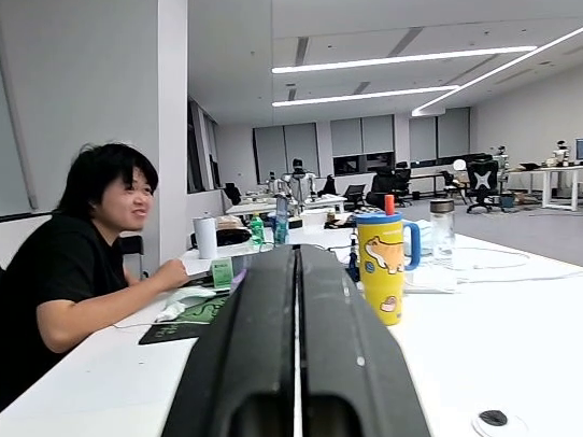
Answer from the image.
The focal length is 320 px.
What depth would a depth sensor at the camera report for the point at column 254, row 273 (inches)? Approx. 3.2 inches
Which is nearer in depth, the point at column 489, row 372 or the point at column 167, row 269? The point at column 489, row 372
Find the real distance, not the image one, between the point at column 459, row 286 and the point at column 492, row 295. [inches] Approx. 3.0 inches
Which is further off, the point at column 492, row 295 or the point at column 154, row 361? The point at column 492, row 295
